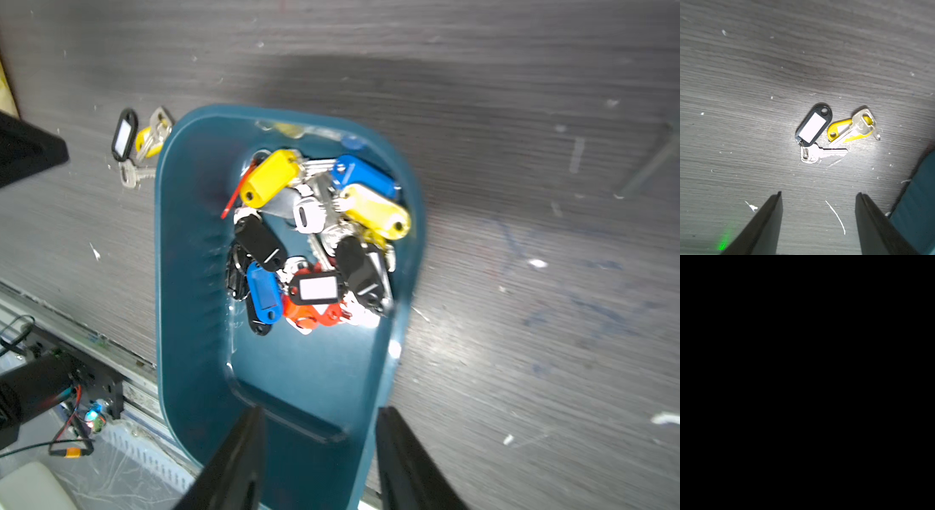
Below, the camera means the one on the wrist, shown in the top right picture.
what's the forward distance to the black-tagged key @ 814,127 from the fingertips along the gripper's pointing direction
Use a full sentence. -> Ignoring sideways offset, the black-tagged key @ 814,127 is ahead of the fingertips along the gripper's pointing direction by 6.5 centimeters.
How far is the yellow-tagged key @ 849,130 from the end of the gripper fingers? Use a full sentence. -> From the fingertips, the distance to the yellow-tagged key @ 849,130 comes to 7.6 centimeters.
